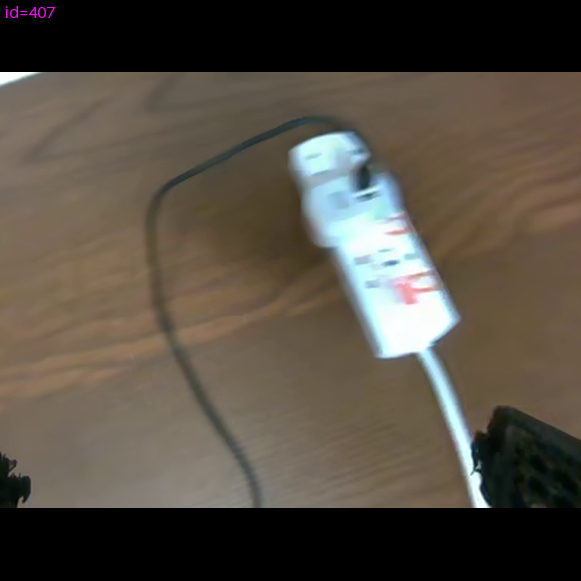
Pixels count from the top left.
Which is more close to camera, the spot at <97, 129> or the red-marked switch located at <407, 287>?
The red-marked switch located at <407, 287>

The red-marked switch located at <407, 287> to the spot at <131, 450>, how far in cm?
Around 26.0cm

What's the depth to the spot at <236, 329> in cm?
Around 40.9cm

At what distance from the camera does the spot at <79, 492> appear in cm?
Around 36.1cm

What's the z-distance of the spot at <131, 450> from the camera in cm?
Around 37.3cm

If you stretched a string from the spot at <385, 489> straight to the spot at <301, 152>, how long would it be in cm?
Around 29.0cm

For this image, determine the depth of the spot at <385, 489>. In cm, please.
Around 37.4cm

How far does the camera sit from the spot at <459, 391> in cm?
Around 40.0cm

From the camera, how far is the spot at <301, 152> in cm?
Around 43.5cm

